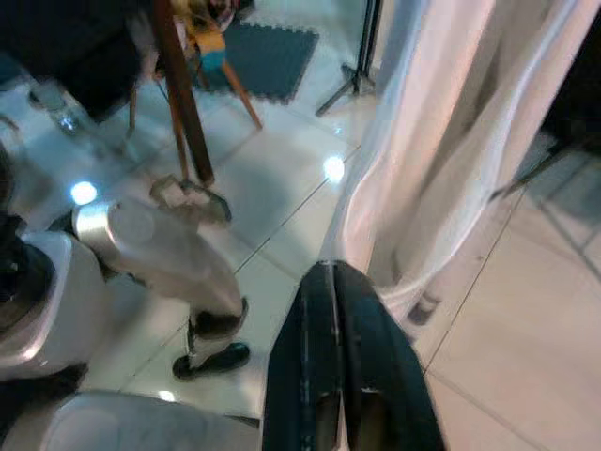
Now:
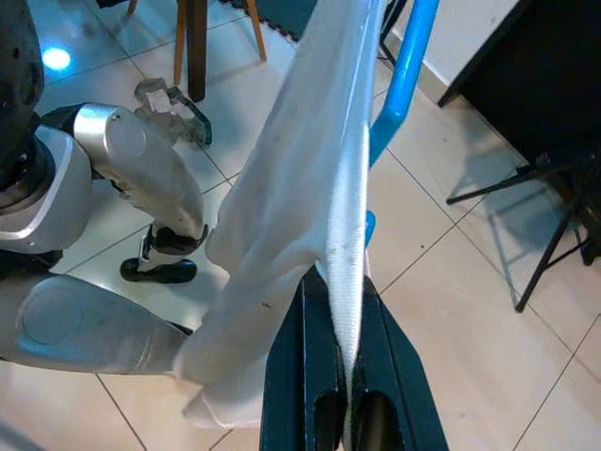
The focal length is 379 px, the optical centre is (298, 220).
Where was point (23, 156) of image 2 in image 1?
[14, 266]
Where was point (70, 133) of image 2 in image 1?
[71, 234]
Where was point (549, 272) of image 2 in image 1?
out of view
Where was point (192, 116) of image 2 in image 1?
[207, 200]
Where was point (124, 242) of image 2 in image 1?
[171, 343]
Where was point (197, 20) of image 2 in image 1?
[189, 110]
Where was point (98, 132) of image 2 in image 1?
[100, 226]
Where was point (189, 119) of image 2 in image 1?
[205, 204]
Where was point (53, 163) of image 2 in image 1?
[53, 267]
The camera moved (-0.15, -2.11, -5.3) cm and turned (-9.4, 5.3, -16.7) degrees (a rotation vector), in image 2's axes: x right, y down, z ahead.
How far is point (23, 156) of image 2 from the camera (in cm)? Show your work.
Same point in image 1: (14, 266)
Lens distortion: small
With the camera's turn undone = (14, 266) rotated by (9.4, -5.3, 16.7) degrees = (-41, 109)
Disparity in x = -41 − 23 = -64 px
Pixels from centre = -41 − 298 = -339 px
Depth = (focal length × move right − pixels from centre × move ahead) ÷ disparity = (379 × (-0.15) − (-339) × (-5.3)) ÷ (-64) = (-56.85 − 1796.7) ÷ (-64) = -1853.55 ÷ (-64) = 29.0 cm
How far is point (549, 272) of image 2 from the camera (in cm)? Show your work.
Same point in image 1: out of view, so can't triangulate
Depth ≈ 109.3 cm
